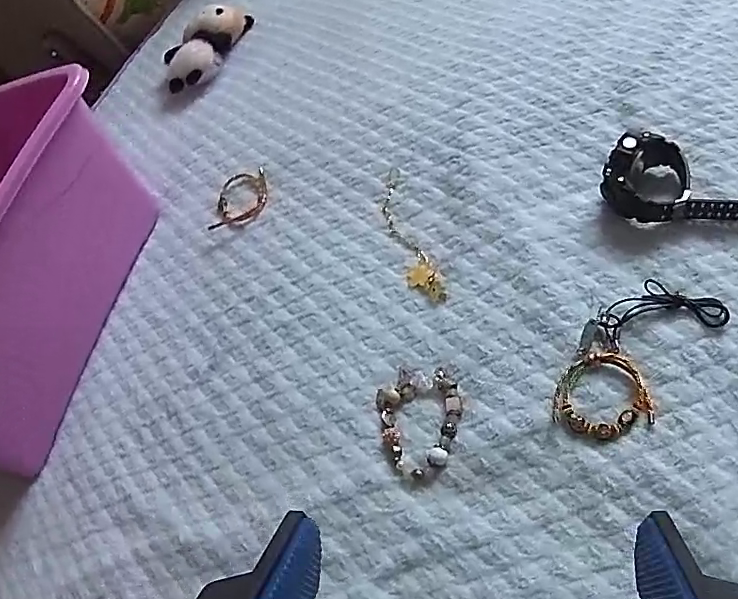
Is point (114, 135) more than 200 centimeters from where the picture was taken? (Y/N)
N.

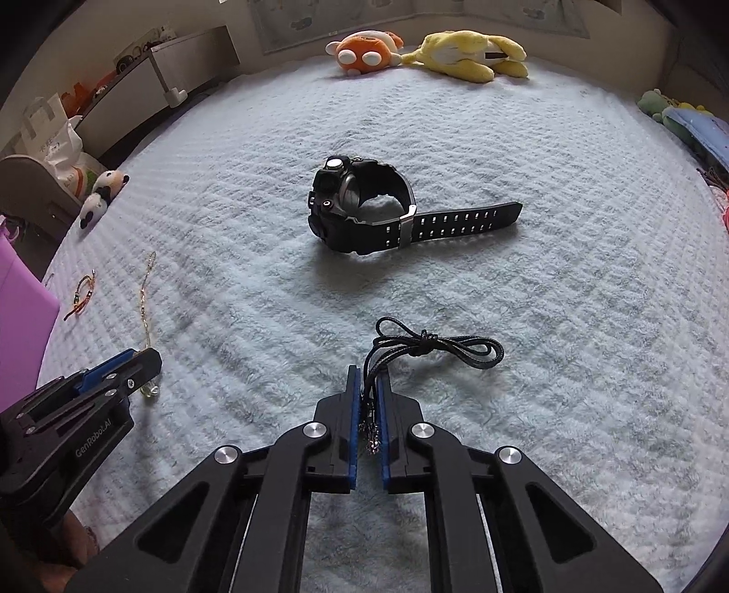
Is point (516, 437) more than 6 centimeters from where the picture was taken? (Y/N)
Y.

